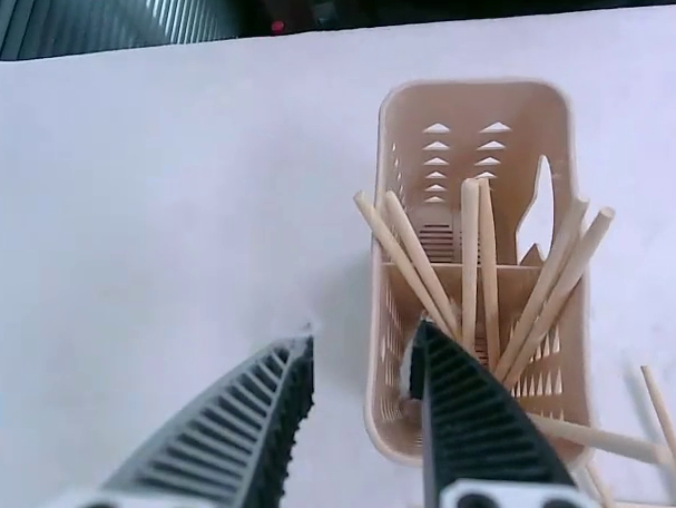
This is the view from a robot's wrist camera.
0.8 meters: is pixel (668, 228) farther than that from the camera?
No.
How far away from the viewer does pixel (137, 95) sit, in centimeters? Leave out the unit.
43.8
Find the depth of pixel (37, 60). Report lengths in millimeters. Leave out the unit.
476
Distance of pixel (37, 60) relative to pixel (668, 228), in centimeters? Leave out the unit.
54.2
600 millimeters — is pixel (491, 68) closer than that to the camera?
Yes.
